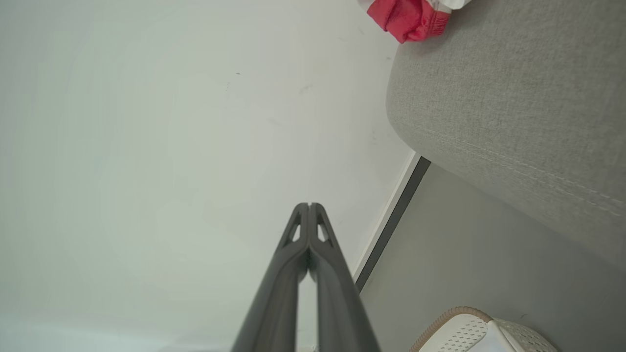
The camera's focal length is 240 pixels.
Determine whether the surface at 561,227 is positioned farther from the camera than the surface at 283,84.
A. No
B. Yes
A

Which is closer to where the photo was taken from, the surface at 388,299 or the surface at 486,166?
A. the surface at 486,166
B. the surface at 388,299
A

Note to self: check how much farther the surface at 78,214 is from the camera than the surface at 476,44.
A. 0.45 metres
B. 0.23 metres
A

